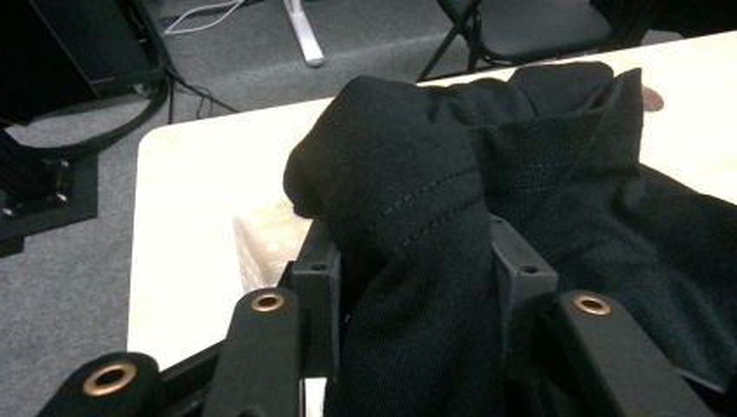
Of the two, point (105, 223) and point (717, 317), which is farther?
point (105, 223)

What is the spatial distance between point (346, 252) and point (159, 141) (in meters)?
0.37

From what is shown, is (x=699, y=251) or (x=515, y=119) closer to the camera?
(x=699, y=251)

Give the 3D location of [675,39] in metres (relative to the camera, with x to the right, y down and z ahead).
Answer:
(1.144, -0.635, 1.398)

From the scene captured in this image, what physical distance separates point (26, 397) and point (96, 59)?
0.99 m

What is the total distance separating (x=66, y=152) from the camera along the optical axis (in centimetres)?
117.9

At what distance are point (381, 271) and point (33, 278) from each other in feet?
4.25

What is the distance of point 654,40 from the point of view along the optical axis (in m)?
1.41

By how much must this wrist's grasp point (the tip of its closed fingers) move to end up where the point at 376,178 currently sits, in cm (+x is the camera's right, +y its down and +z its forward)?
(-0.8, -1.4, -3.4)

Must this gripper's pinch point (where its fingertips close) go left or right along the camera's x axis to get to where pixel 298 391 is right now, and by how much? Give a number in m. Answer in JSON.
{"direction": "left", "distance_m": 0.019}

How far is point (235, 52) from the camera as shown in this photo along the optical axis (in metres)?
1.53

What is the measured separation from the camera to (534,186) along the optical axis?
12.8 centimetres

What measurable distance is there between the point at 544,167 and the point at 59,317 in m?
1.21

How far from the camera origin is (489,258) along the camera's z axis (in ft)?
0.26

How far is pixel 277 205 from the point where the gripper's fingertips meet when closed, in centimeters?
16.0

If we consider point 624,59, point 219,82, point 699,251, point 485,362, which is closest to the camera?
point 485,362

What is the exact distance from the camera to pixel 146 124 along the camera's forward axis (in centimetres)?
131.6

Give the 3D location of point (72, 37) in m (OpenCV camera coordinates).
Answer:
(-0.900, -0.521, 1.137)

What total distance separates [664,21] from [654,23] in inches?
1.30

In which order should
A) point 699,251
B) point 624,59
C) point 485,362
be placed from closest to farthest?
point 485,362
point 699,251
point 624,59

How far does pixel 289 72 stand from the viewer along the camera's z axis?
4.837ft

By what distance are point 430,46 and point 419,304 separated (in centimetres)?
169.0

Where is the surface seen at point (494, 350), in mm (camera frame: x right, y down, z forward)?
(24, 27, 73)

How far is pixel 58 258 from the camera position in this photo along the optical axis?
40.67 inches

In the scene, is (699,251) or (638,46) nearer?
(699,251)

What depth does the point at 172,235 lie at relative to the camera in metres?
0.32

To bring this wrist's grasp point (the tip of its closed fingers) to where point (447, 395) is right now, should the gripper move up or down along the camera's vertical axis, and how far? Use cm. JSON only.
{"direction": "down", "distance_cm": 2.7}
